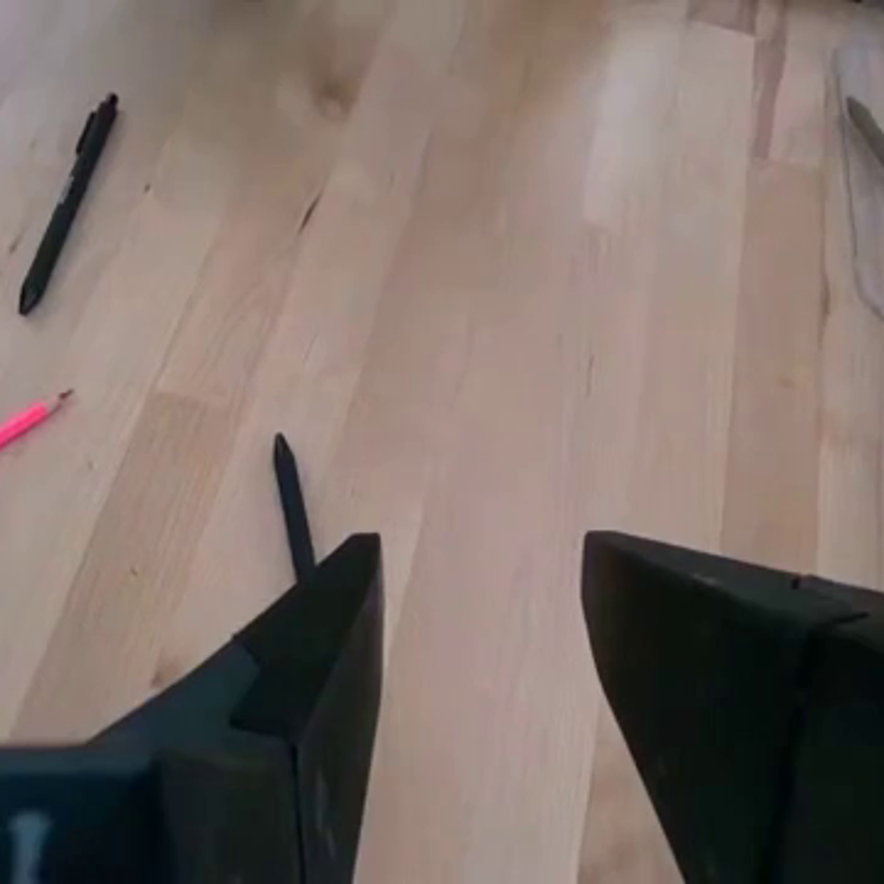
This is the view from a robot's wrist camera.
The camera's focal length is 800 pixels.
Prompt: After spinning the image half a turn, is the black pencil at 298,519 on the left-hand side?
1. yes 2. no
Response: 2.

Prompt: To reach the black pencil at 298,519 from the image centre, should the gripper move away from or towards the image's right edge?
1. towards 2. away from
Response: 2.

